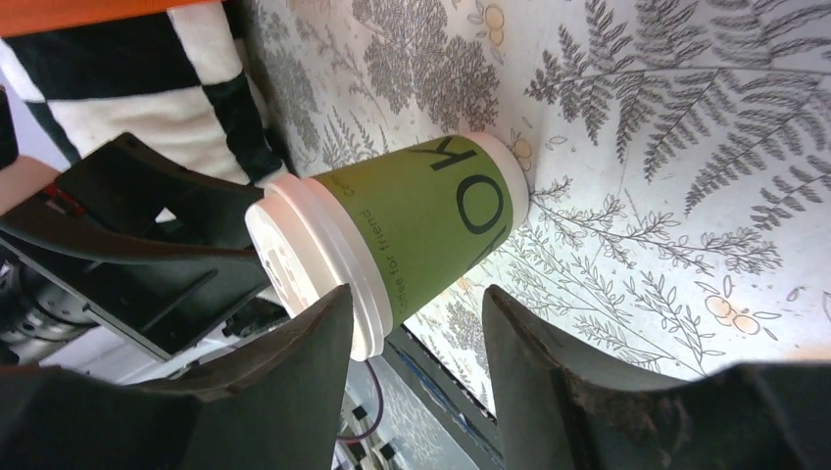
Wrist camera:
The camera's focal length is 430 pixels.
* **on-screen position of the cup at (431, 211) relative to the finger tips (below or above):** above
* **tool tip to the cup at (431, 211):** 4.2 cm
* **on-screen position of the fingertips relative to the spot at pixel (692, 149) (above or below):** below
